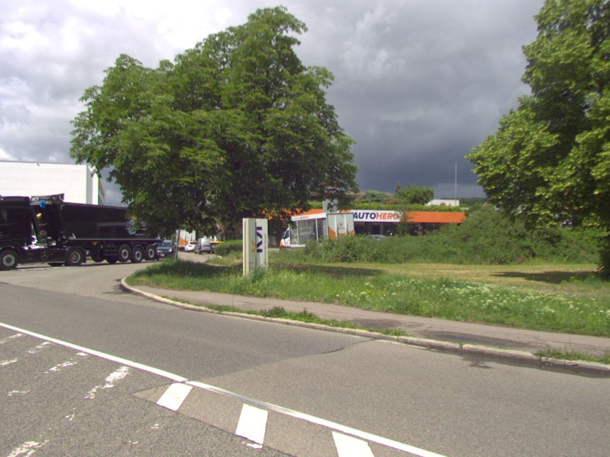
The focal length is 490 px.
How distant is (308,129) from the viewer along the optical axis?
18.4 m

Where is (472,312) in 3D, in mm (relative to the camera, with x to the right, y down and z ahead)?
(3483, 1721, 10736)

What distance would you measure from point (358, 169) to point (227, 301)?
10853 millimetres

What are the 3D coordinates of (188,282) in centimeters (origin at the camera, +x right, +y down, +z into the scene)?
(-367, 164, 1510)

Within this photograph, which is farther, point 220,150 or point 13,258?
point 13,258

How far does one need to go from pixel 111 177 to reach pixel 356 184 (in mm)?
10143

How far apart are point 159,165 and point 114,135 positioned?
3.15m

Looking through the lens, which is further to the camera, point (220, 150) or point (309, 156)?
point (309, 156)

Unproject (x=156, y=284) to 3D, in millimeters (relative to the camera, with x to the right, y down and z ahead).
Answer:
(-4897, 1791, 15749)

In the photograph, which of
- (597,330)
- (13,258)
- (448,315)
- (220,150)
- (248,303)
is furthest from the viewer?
(13,258)

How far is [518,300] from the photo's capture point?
1126 cm

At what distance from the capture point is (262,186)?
17.2 metres

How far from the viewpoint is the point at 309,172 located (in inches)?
835

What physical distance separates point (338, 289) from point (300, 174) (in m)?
6.90

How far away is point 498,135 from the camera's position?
21.0 meters

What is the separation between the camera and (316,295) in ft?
39.8

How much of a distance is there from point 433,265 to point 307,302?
21.0m

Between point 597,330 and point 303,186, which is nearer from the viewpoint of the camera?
point 597,330

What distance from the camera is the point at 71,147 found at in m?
17.6

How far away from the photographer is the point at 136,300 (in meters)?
12.6

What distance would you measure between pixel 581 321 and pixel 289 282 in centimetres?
699

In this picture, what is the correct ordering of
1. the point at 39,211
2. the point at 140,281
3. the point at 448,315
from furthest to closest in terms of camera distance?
the point at 39,211 > the point at 140,281 > the point at 448,315

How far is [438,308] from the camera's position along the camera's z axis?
10064 mm
